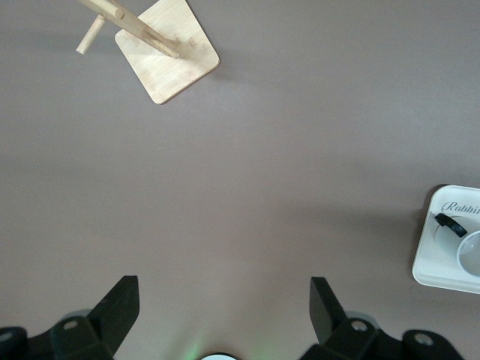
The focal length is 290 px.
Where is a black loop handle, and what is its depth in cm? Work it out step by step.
Pixel: (442, 219)
Opposite edges: (436, 216), (465, 233)
Span in pixels = √((465 - 436)² + (233 - 216)²) = 34 px
Real span ≈ 6.4 cm
Depth = focal length · real span / span in pixels = 290 · 6.4 / 34 = 54.6 cm
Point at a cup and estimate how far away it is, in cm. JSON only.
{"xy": [462, 244], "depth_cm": 50.7}
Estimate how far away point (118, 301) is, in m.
0.13
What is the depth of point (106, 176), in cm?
65.2
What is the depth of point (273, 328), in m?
0.68
